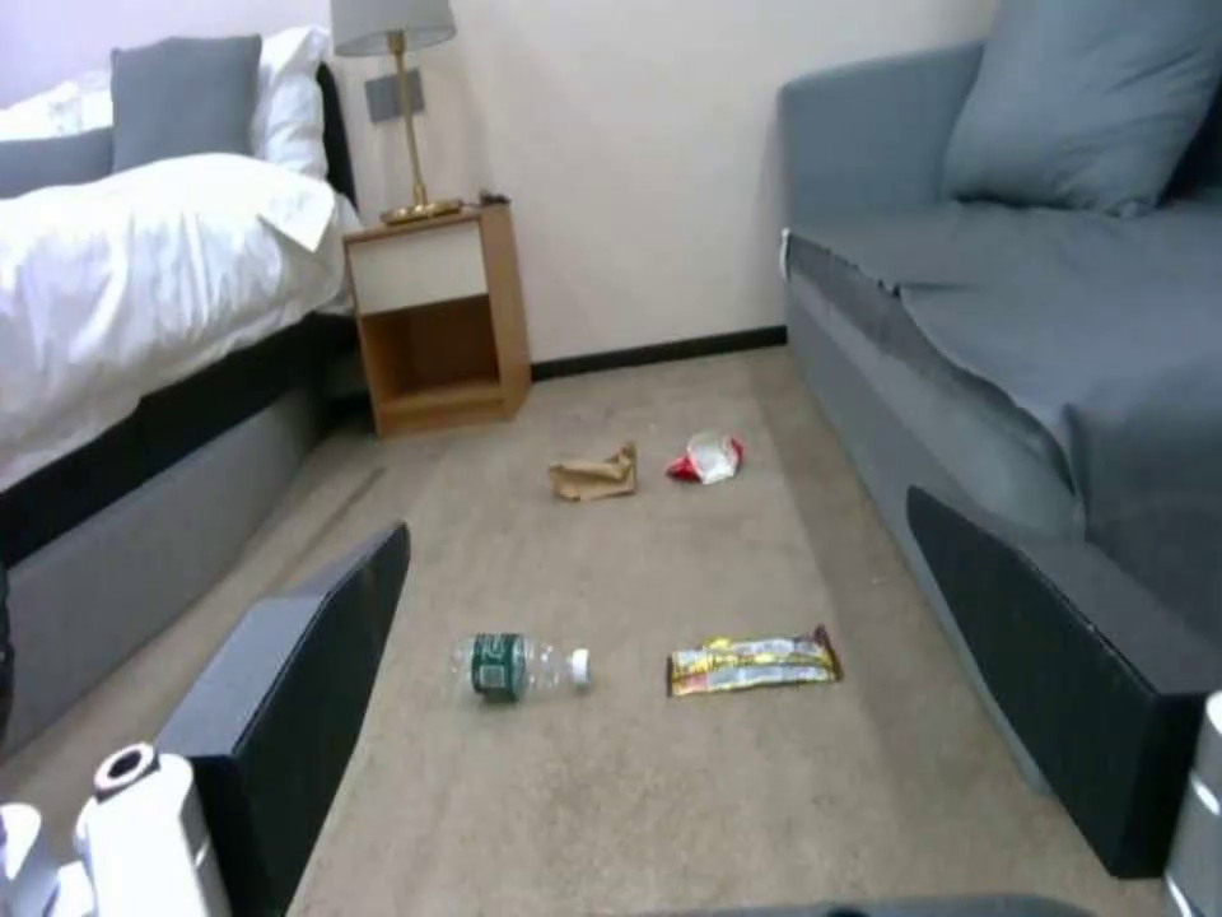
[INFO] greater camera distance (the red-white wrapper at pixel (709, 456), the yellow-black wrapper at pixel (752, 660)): The red-white wrapper.
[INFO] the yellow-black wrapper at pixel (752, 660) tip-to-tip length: 21 centimetres.
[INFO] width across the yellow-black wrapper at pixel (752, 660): 6 centimetres.
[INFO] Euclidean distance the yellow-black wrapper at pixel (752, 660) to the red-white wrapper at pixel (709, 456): 51 centimetres.
